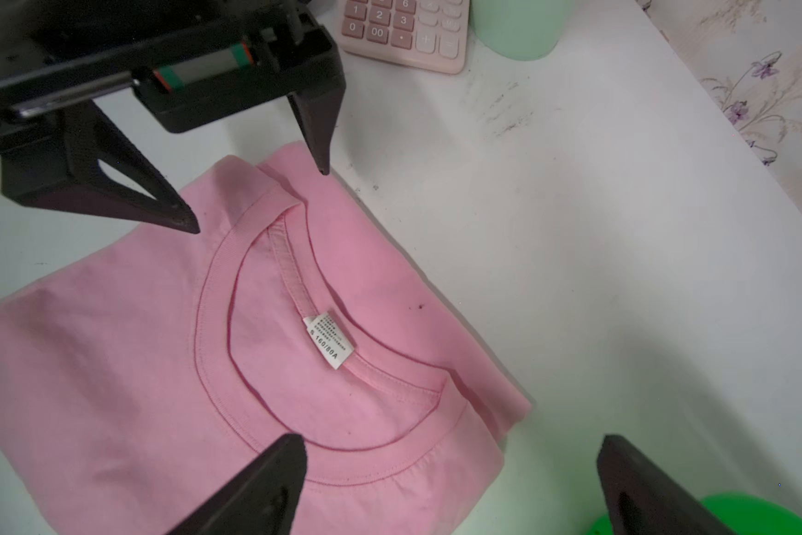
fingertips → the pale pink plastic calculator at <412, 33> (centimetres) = 31.6
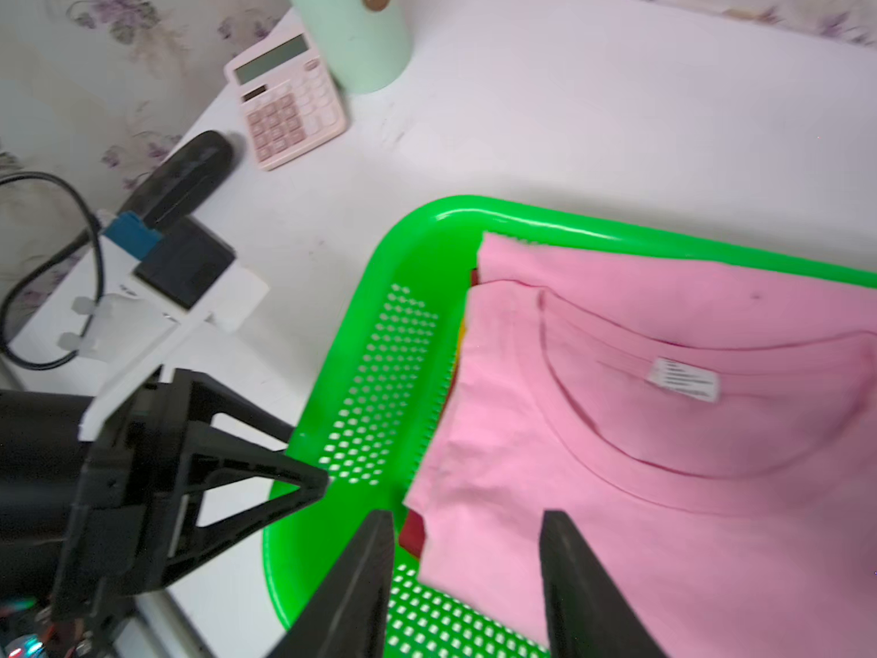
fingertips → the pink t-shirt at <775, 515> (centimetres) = 19.3
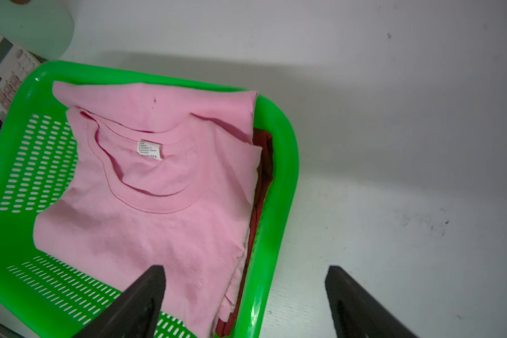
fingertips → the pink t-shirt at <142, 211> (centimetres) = 15.8
